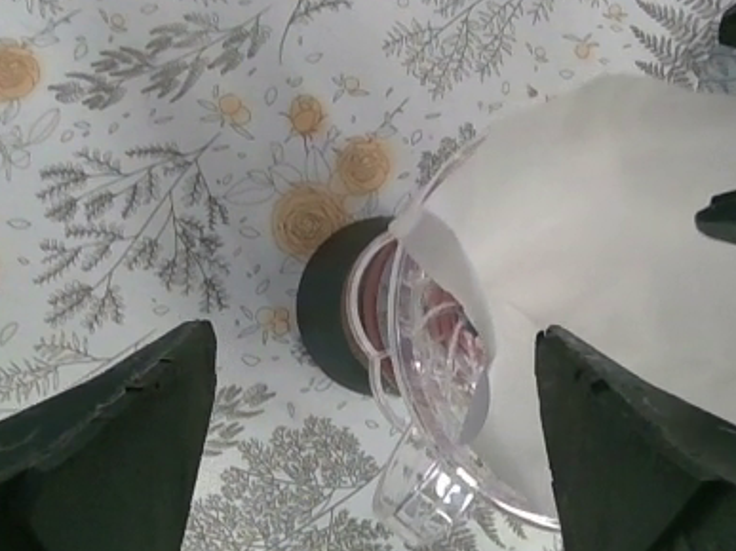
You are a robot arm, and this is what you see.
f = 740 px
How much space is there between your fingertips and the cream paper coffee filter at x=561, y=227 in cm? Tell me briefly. Approximately 5.4 cm.
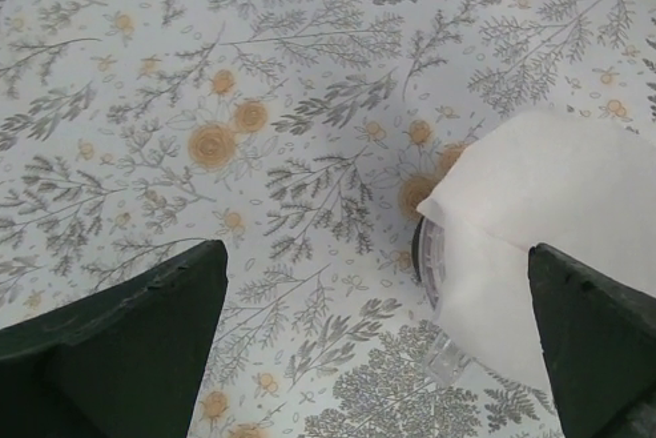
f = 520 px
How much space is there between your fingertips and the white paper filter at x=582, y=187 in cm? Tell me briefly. Approximately 9.7 cm.
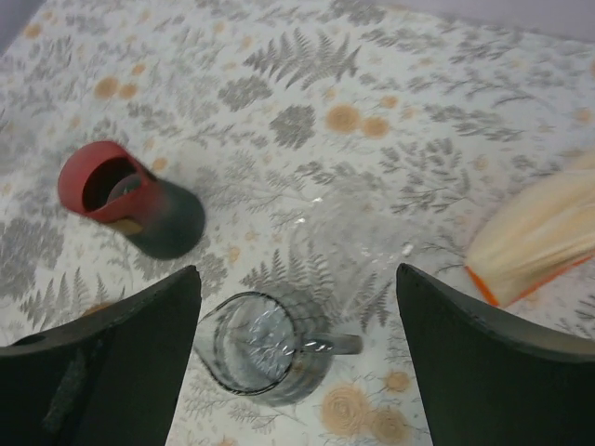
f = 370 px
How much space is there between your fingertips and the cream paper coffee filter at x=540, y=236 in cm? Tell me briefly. Approximately 22.4 cm.
